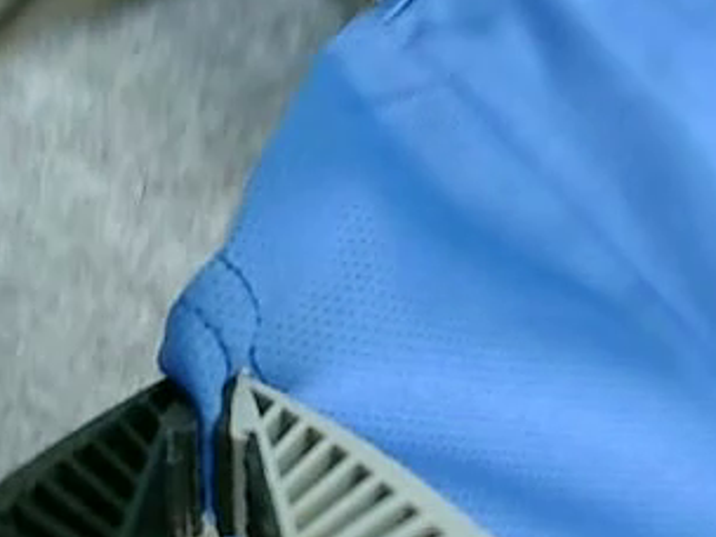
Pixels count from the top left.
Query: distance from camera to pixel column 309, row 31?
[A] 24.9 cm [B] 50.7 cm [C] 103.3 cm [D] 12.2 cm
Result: [A]
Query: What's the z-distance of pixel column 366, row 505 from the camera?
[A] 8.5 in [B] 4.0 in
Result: [B]
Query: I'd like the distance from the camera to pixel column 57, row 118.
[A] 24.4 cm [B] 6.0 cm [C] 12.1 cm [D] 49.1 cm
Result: [A]
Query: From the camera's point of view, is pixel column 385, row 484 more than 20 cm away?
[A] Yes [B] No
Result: [B]
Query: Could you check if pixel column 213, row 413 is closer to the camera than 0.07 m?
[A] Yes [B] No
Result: [B]
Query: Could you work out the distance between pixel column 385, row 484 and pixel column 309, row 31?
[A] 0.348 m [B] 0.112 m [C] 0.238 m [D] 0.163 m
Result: [D]
